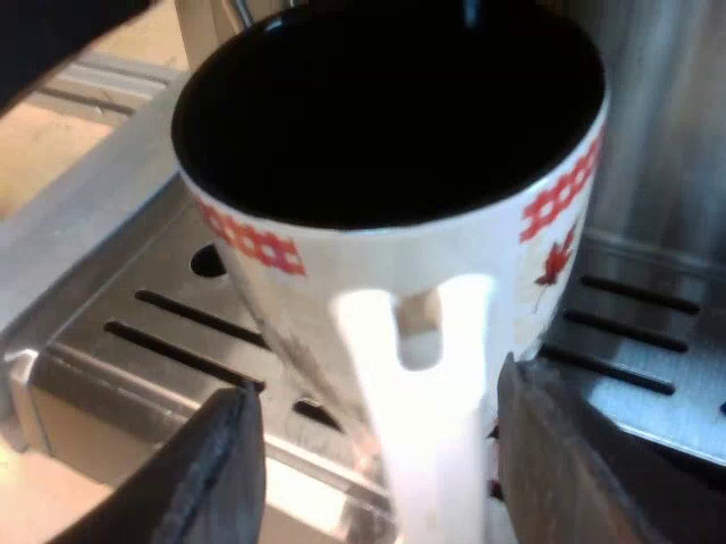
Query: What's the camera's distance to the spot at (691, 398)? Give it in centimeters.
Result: 20.2 cm
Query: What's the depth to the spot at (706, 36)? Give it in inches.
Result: 7.9 in
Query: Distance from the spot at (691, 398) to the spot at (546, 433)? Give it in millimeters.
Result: 122 mm
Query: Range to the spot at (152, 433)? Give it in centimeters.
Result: 21.3 cm
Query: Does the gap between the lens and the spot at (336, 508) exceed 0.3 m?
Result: No
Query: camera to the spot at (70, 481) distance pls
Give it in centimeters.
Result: 26.6 cm
